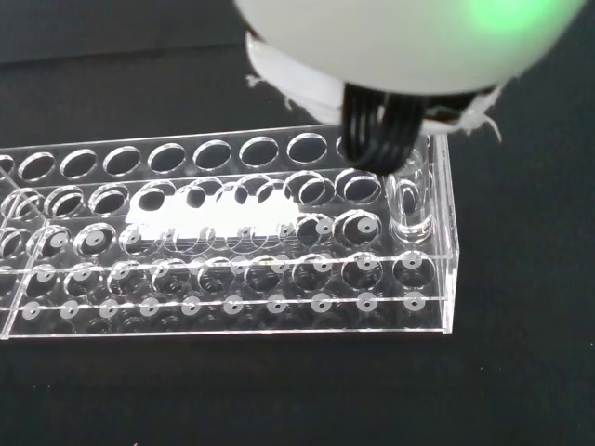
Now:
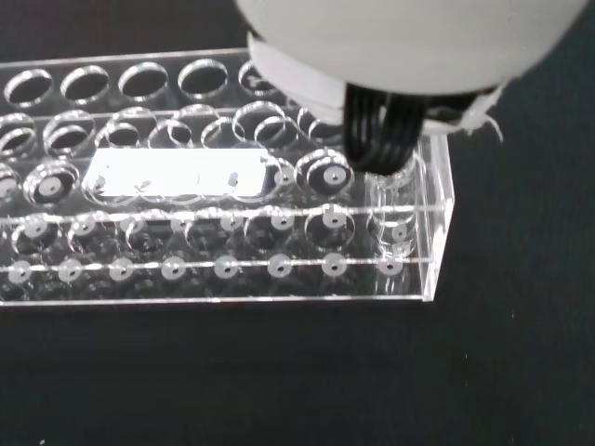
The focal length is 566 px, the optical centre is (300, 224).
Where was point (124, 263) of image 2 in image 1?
[192, 301]
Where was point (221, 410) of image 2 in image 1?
[275, 423]
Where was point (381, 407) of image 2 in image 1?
[408, 422]
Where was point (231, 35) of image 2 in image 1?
[277, 107]
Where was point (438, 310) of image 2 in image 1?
[456, 340]
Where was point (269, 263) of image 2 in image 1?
[312, 301]
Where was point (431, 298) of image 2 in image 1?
[450, 330]
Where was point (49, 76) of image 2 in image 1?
[139, 151]
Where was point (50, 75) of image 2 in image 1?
[140, 151]
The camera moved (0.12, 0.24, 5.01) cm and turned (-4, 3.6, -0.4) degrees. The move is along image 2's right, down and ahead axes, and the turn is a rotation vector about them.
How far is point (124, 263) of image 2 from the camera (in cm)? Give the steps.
Match in image 1: (192, 301)
Lens distortion: small
Without the rotation = (192, 301) rotated by (4, -3.6, 0.4) degrees = (155, 261)
Disparity in x = 155 - 124 = 31 px
Pixels from centre = 155 - 300 = -145 px
Depth = (focal length * move right - pixels from centre * move ahead) / disparity = (566 * 0.12 - (-145) * 5.01) / 31 = (67.92 - (-726.45)) / 31 = 794.37 / 31 = 25.6 cm
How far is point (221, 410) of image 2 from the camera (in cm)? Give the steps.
Match in image 1: (275, 423)
Lens distortion: small
Without the rotation = (275, 423) rotated by (4, -3.6, 0.4) degrees = (239, 380)
Disparity in y = 380 - 410 = -30 px
Pixels from centre = 380 - 224 = 156 px
Depth = (focal length * move down - pixels from centre * move ahead) / disparity = (566 * 0.24 - 156 * 5.01) / (-30) = (135.84 - 781.56) / (-30) = -645.72 / (-30) = 21.5 cm
